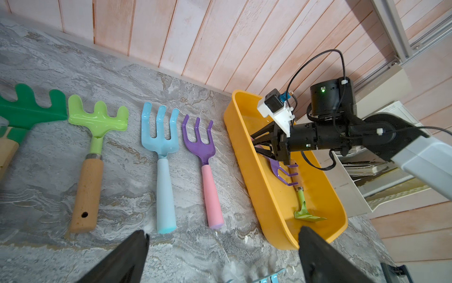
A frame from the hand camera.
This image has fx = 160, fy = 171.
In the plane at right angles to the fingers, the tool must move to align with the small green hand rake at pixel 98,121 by 18.6 centimetres left and 1.0 centimetres up.
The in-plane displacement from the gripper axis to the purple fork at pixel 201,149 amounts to 4.2 centimetres left and 6.7 centimetres down.
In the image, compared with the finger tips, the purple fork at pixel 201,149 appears higher.
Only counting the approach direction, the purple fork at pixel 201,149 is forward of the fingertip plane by 22.1 centimetres.
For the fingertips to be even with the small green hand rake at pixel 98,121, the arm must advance 16.5 centimetres.
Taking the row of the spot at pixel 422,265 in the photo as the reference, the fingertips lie above it.
